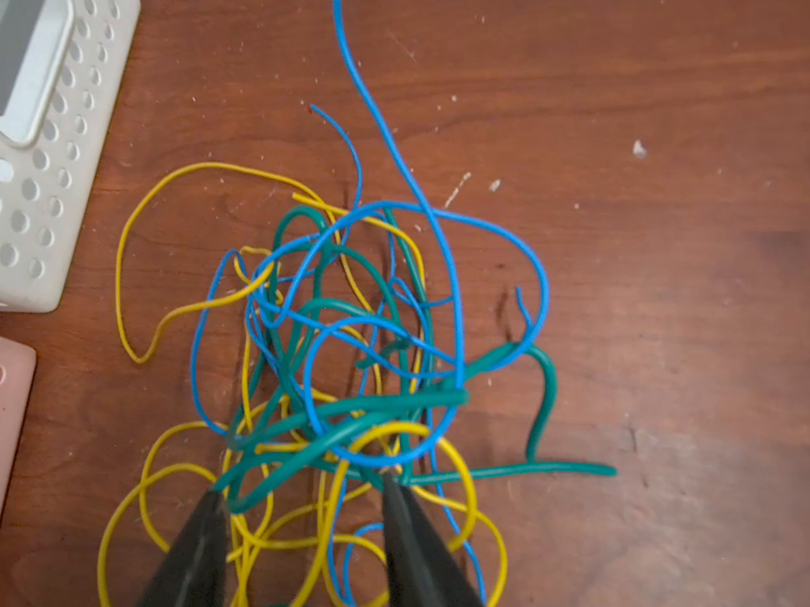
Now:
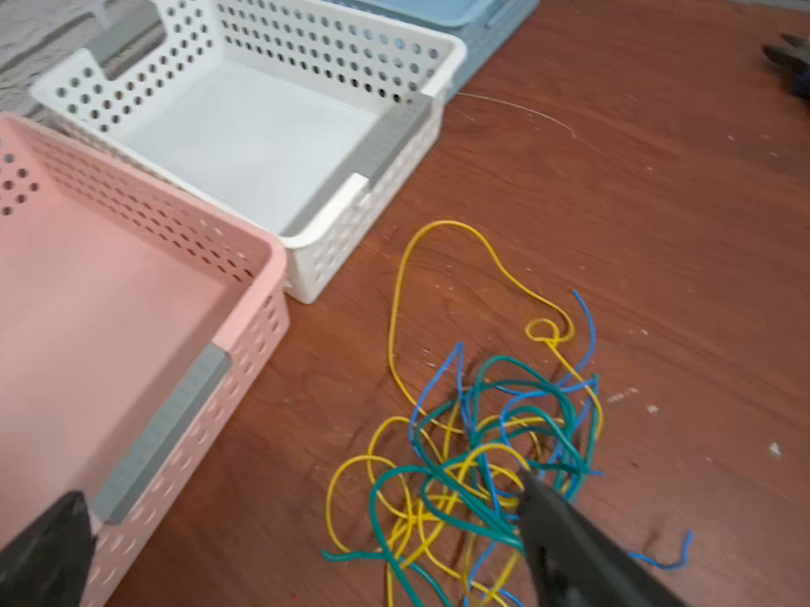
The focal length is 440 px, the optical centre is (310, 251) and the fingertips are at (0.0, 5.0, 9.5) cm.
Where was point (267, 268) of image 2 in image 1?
out of view
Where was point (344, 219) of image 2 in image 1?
[10, 175]
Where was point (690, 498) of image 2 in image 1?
[573, 266]
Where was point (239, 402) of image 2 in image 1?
[1, 501]
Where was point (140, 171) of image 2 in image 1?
out of view
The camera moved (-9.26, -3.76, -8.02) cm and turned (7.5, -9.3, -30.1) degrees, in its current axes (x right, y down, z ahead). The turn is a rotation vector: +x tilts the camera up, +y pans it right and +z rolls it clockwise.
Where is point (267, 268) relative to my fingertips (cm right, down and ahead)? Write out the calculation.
Match in image 1: out of view, so can't triangulate
Depth ~ 23.3 cm
Right of the camera = (x - centre x) * depth / focal length = (267 - 310) * 23.3 / 440 = -2.3 cm
Down from the camera = (y - centre y) * depth / focal length = (268 - 251) * 23.3 / 440 = 0.9 cm
From the fingertips = (right, down, depth) - fingertips = (-2.3, 0.9, 23.3) - (0.0, 5.0, 9.5) = (-2.3, -4.1, 13.8) cm
Between the fingers? no
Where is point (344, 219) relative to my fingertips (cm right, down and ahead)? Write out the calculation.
Match in image 1: (10, 175)
Lens distortion: small
Corrected for the turn = (10, 175) rotated by (-7.5, 9.3, 30.1) degrees = (163, 127)
Parallax in x = 163 - 344 = -181 px
Pixels from centre = 163 - 310 = -147 px
Depth = (focal length * move right - pixels from centre * move ahead) / parallax = (440 * (-9.26) - (-147) * (-8.02)) / (-181) = (-4074.4 - 1178.94) / (-181) = -5253.34 / (-181) = 29.0 cm
Right of the camera = (x - centre x) * depth / focal length = (344 - 310) * 29.0 / 440 = 2.2 cm
Down from the camera = (y - centre y) * depth / focal length = (219 - 251) * 29.0 / 440 = -2.1 cm
From the fingertips = (right, down, depth) - fingertips = (2.2, -2.1, 29.0) - (0.0, 5.0, 9.5) = (2.2, -7.1, 19.5) cm
Between the fingers? no
